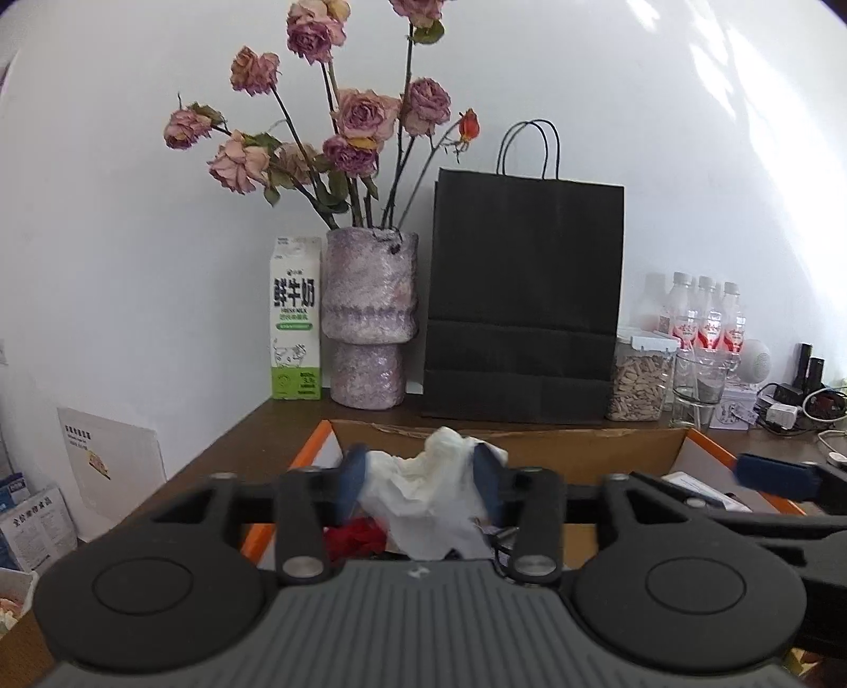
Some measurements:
distance from camera to the black paper bag	0.48 metres
the milk carton depth estimate	0.51 metres
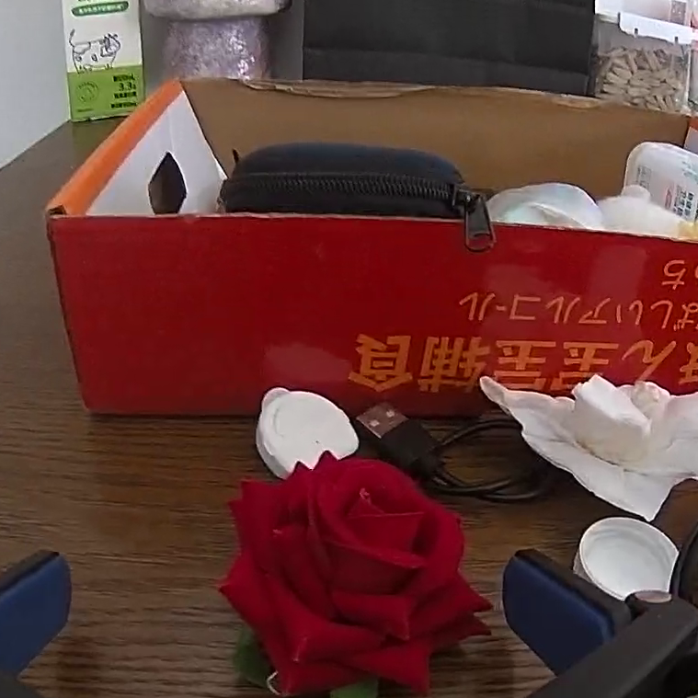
distance from camera to the black zip pouch	0.18 metres
the red cardboard box depth estimate	0.19 metres
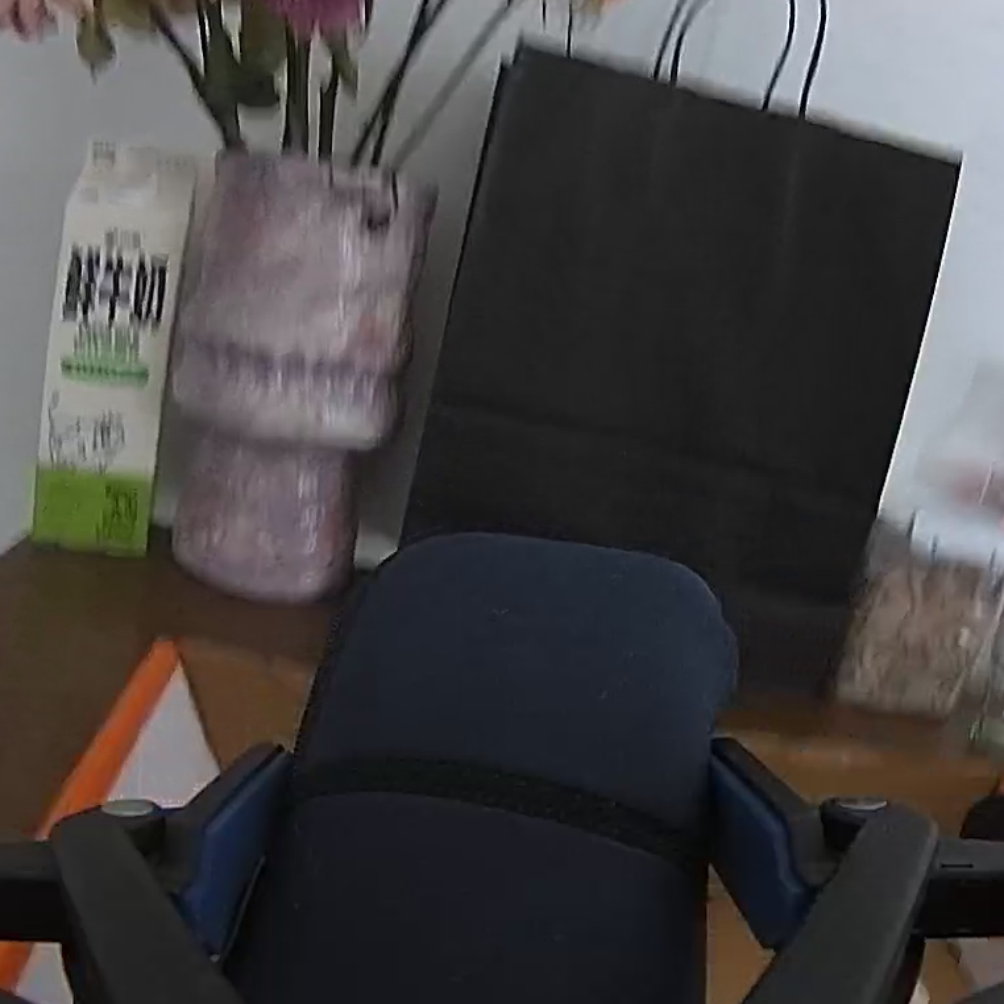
distance from camera to the vase at pixel (303, 262)	0.48 metres
